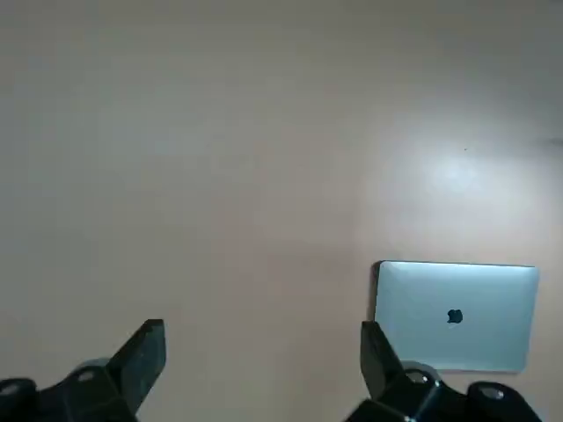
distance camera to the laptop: 63.8cm
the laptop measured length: 29.9cm
